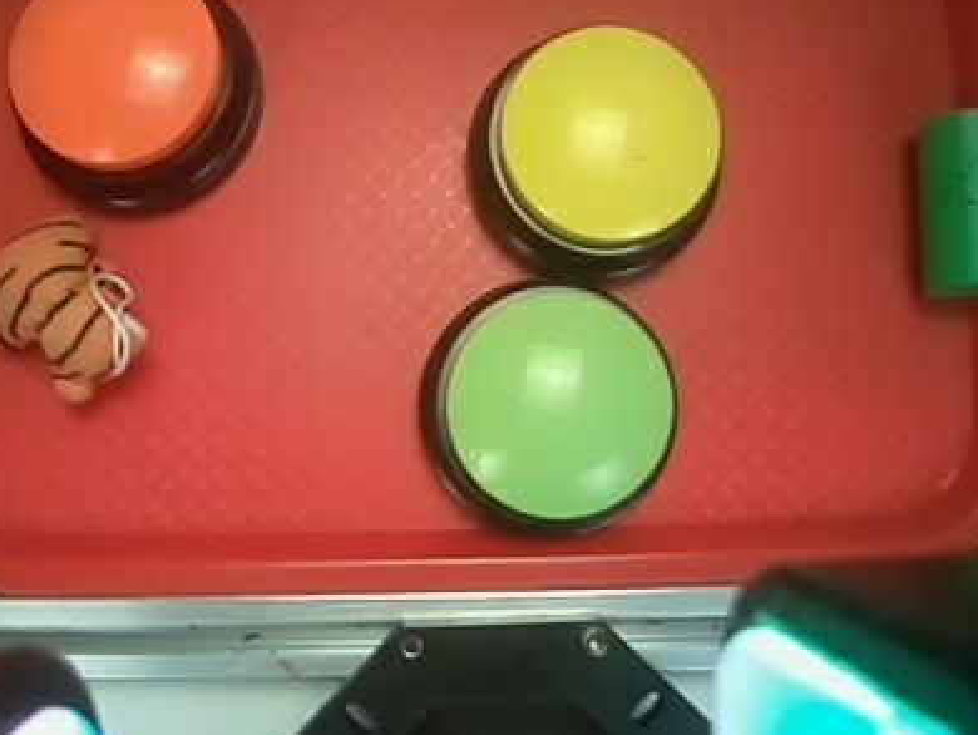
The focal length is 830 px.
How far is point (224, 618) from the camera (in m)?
0.282
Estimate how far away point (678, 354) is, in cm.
29.4
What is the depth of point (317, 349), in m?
0.292
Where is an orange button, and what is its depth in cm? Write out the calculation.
Location: (111, 48)
Edges: (8, 63), (221, 63)
Span in the image = 221 − 8 = 213 px
Physical span ≈ 7.1 cm
Depth = focal length × physical span ÷ span in the image = 830 × 7.1 ÷ 213 = 27.7 cm
